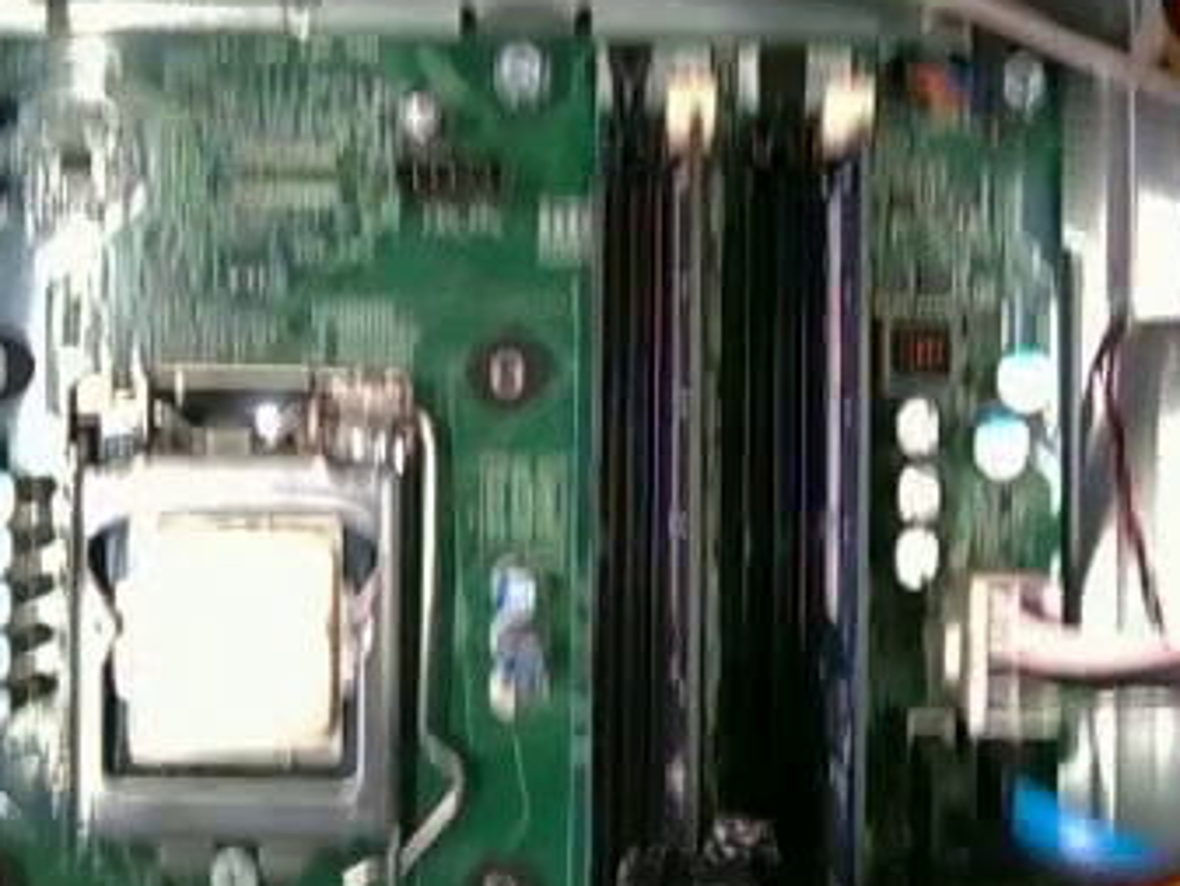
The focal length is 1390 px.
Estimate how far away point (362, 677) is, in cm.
19.5
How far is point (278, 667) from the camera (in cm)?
19.5
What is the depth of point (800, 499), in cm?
19.2
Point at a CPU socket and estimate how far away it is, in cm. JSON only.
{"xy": [239, 597], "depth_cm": 19.5}
